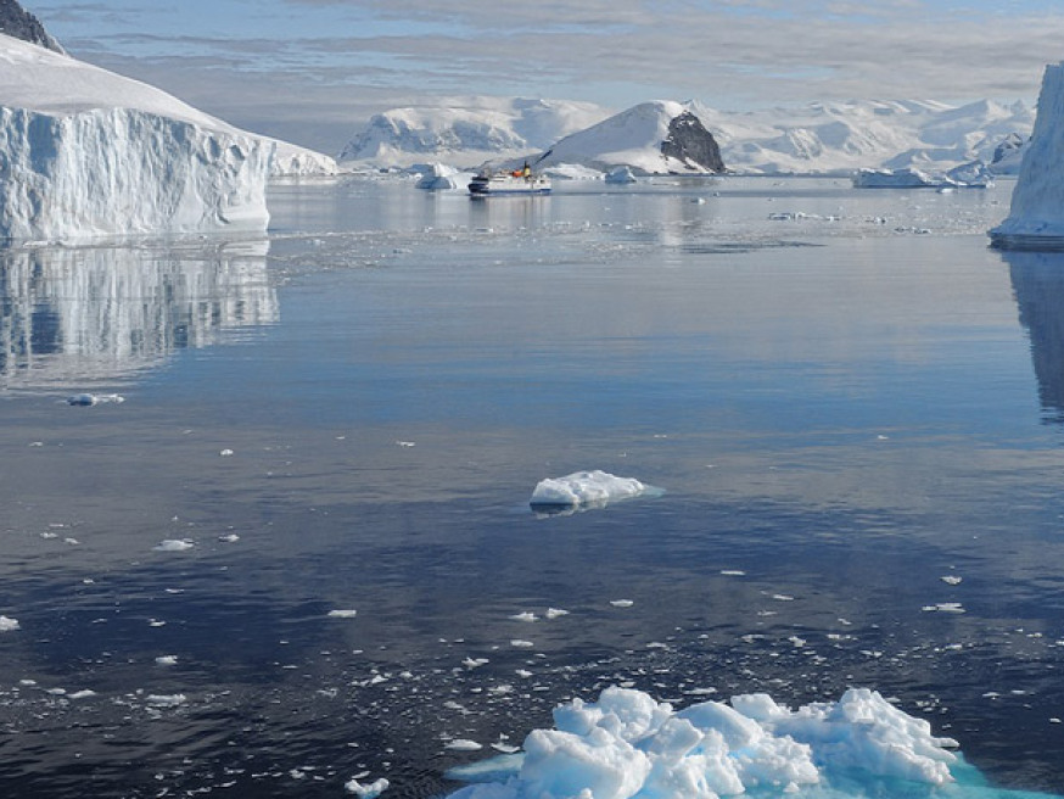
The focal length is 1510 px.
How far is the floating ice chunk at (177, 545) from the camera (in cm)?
1060.2
